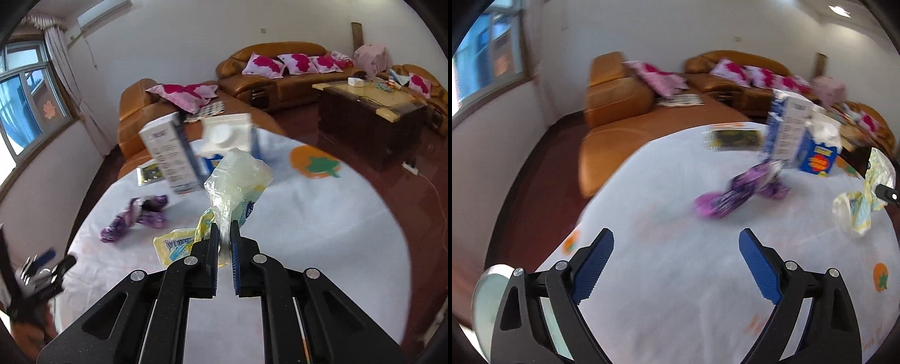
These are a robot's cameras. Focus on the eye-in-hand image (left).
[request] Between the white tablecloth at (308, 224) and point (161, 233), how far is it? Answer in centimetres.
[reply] 20.8
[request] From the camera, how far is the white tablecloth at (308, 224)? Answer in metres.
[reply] 0.191
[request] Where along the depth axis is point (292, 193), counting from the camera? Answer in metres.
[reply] 0.231
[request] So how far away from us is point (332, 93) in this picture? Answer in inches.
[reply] 39.4
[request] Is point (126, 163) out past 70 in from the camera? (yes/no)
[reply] no
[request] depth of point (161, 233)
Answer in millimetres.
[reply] 246
